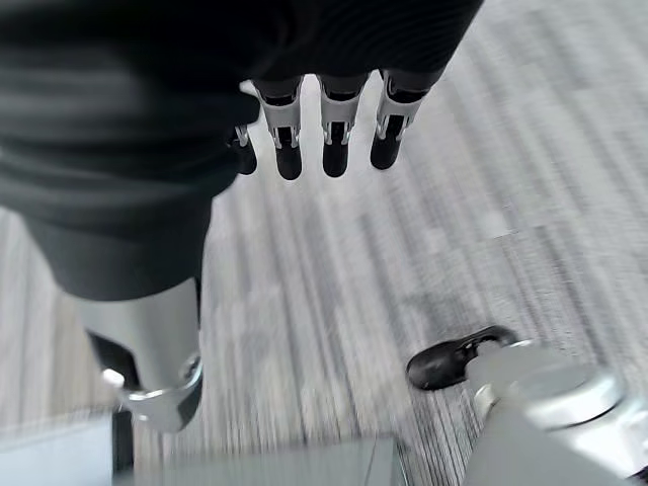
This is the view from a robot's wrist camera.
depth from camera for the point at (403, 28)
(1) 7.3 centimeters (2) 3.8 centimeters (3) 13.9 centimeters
(1)
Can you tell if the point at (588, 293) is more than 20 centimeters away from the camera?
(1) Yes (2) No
(1)
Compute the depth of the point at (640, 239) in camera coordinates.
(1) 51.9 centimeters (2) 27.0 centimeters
(1)
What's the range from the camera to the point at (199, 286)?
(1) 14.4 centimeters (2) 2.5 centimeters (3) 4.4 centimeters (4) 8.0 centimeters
(4)
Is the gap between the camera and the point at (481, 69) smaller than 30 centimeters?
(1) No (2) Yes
(1)
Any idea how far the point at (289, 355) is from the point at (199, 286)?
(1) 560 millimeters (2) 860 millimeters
(1)
